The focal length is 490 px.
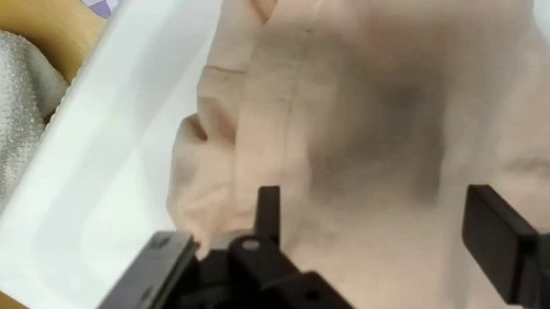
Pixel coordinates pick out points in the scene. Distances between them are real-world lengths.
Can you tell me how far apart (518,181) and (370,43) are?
0.085 meters

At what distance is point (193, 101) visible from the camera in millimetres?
241

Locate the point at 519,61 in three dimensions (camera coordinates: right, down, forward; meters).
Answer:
(0.103, -0.039, 0.203)

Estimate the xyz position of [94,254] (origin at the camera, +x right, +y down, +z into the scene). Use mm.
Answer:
(-100, 56, 275)

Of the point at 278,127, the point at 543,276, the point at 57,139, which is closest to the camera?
the point at 543,276

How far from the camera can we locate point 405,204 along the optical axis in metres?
0.195

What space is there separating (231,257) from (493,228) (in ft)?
0.272

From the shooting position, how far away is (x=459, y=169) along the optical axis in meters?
0.198

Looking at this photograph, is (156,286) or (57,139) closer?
(156,286)

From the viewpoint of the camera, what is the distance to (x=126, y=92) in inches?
9.53

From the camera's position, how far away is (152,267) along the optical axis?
0.108 m

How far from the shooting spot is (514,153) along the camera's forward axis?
0.667 ft

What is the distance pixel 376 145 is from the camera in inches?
7.67

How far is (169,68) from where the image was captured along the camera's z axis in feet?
0.776

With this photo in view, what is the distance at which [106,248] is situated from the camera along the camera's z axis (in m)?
0.273

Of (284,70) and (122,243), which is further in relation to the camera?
(122,243)

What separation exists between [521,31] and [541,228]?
0.084m

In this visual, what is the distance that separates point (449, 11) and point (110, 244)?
20.9 cm

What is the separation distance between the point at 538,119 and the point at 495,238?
0.281 feet

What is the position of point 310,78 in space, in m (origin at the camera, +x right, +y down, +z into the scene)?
(0.014, -0.030, 0.194)

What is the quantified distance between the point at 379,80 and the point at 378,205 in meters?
0.051

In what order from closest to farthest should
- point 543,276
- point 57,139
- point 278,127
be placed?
point 543,276, point 278,127, point 57,139

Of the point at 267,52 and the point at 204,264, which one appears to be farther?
the point at 267,52
